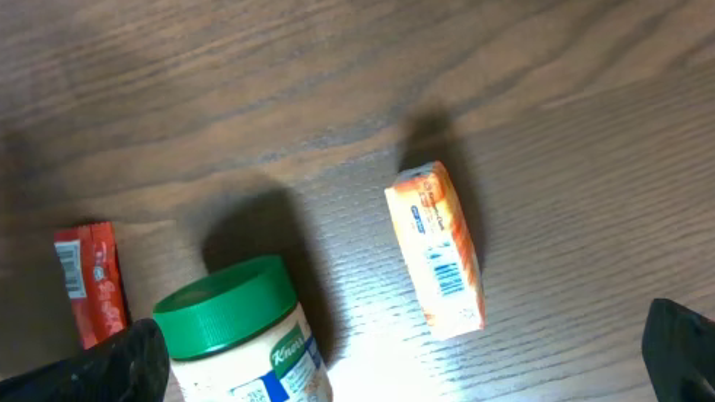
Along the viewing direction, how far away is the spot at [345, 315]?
That's 27.4 cm.
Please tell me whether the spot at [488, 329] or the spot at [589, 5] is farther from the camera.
The spot at [488, 329] is the more distant one.
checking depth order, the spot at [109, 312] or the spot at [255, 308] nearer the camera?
The spot at [255, 308] is closer to the camera.
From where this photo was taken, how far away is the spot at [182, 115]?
Maybe 26.7 cm.
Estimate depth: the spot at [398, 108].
It's 25.0 cm away.
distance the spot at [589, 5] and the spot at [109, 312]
approx 31.3 cm
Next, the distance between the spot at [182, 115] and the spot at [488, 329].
Around 20.8 cm, point to point.
